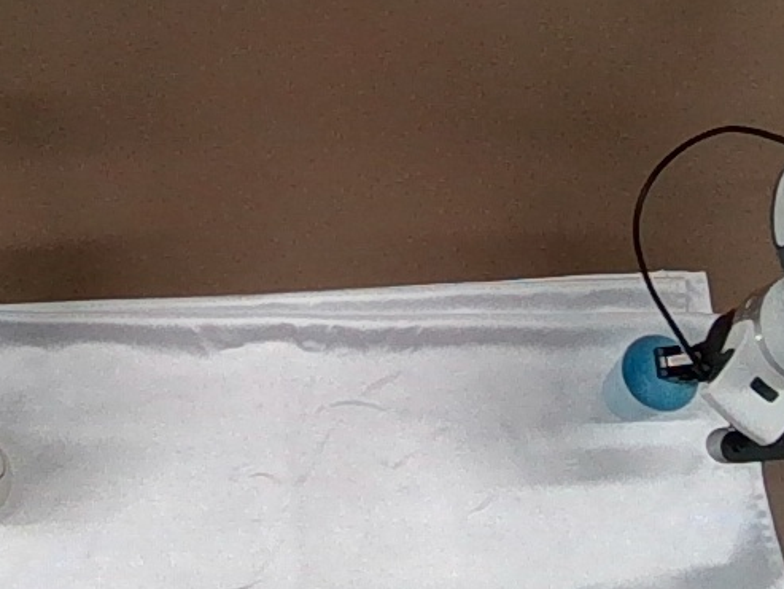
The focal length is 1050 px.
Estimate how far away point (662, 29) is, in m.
1.200
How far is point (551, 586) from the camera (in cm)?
99.2
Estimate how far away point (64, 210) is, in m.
1.146
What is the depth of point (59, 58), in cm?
120.8
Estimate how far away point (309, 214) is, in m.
1.137
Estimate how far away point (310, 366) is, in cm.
106.6
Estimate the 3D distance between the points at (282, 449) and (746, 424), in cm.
44.2
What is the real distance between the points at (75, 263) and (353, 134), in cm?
33.6
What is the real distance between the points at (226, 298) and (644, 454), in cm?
44.7
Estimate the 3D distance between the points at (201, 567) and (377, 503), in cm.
18.1
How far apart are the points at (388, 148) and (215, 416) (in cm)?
34.9
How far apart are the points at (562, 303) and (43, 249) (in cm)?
55.2
